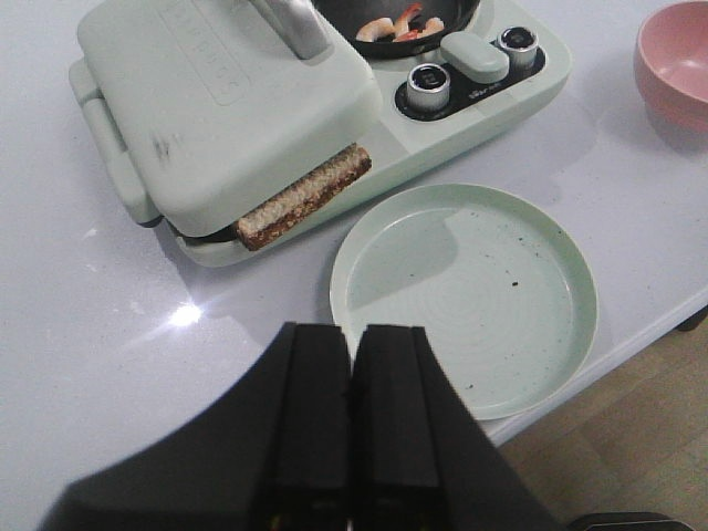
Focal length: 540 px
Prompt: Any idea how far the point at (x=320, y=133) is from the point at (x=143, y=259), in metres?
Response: Approx. 0.194 m

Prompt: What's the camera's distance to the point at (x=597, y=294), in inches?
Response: Approx. 15.6 in

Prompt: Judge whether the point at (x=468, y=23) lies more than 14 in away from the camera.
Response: Yes

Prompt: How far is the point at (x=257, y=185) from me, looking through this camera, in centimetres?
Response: Approx. 34.4 cm

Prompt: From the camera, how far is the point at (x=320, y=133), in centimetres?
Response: Approx. 34.3 cm

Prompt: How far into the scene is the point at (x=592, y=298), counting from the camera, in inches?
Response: Approx. 14.8 in

